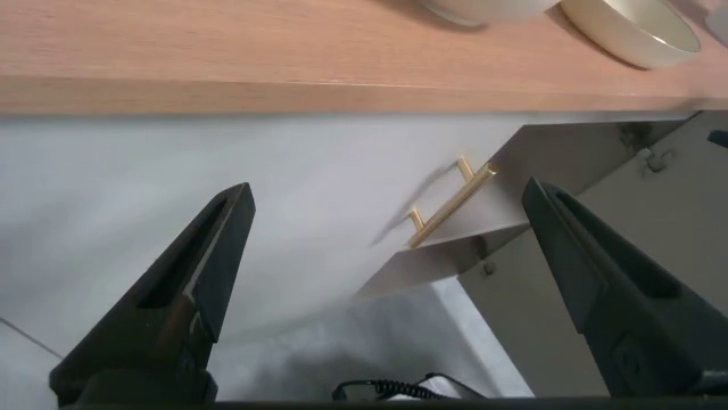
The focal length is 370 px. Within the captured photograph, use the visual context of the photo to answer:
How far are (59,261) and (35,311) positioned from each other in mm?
67

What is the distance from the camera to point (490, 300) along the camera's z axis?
0.870 metres

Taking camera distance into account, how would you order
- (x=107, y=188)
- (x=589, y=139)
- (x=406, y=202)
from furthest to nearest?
(x=589, y=139)
(x=406, y=202)
(x=107, y=188)

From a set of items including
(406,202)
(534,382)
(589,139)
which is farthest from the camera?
(534,382)

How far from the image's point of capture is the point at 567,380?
786mm

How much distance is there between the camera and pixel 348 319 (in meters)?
0.903

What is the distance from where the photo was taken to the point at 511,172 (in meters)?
0.769

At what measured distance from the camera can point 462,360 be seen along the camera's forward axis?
957mm

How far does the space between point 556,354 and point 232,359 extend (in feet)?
2.223

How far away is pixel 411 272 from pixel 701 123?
57.8cm

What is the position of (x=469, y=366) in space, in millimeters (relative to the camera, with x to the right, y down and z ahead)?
(277, 401, 957)

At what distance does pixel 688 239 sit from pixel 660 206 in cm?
5.9

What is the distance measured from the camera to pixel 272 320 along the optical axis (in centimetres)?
56.3

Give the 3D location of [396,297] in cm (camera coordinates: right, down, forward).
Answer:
(9.1, 23.0, 97.8)

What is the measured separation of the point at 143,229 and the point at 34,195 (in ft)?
0.171

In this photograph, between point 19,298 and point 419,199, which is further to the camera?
point 419,199

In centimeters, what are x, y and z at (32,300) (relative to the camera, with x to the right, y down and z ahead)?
(-18.6, 5.1, 21.0)

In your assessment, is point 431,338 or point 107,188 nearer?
point 107,188

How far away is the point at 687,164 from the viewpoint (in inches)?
20.41

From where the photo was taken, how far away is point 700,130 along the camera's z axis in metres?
0.498

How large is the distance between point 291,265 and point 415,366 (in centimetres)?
66.6

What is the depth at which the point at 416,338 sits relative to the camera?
0.942m

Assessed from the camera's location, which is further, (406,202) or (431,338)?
(431,338)
